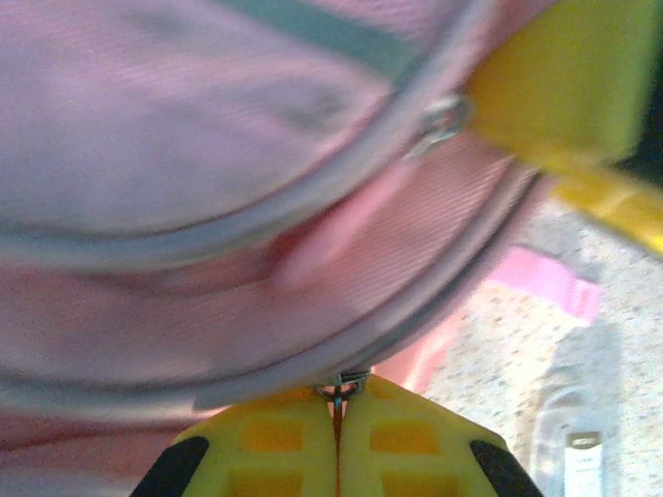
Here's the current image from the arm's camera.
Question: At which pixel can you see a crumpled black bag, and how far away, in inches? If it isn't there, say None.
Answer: None

Question: What's the range from the camera to pixel column 297, row 165? A rough figure will do.
Answer: 3 in

Question: Locate the bag and estimate the distance from the camera (inches). If it isn't there, say None.
Answer: column 207, row 155, 3 in

